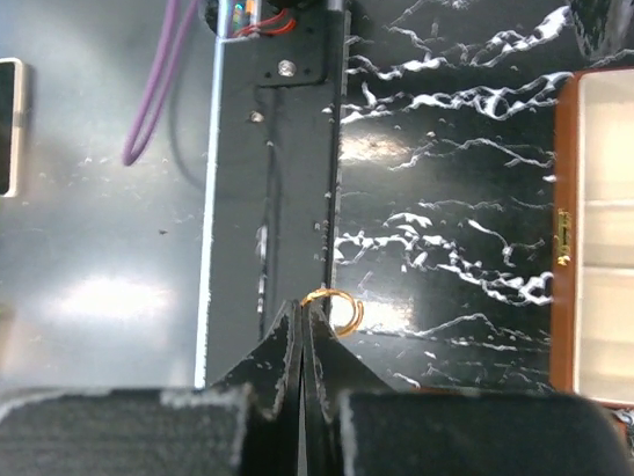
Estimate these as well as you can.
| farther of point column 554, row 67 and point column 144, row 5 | Point column 144, row 5 |
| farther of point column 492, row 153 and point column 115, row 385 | Point column 115, row 385 |
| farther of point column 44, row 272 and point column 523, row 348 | Point column 44, row 272 |
